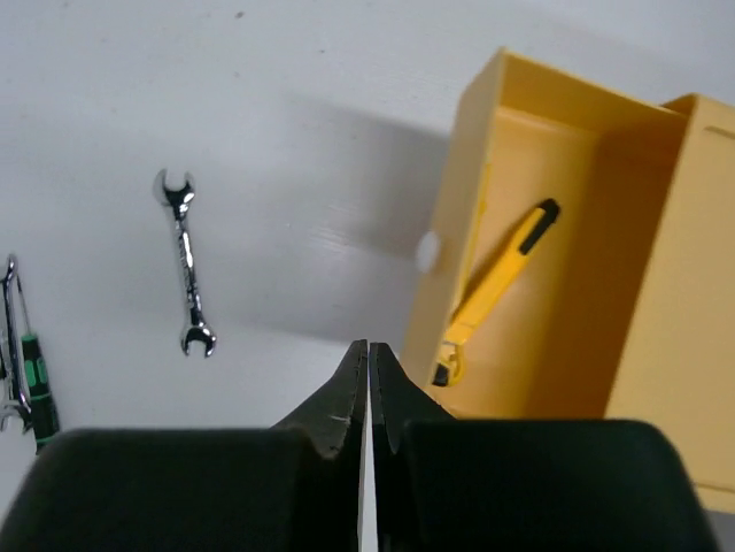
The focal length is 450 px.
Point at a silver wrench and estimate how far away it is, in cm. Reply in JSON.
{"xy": [198, 330], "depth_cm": 38.4}
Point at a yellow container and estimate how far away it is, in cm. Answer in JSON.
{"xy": [613, 324], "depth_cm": 22.4}
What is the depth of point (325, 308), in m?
0.401
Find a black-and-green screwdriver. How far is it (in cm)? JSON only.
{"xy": [44, 416], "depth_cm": 36.1}
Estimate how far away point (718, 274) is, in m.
0.213
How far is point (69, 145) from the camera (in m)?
0.354
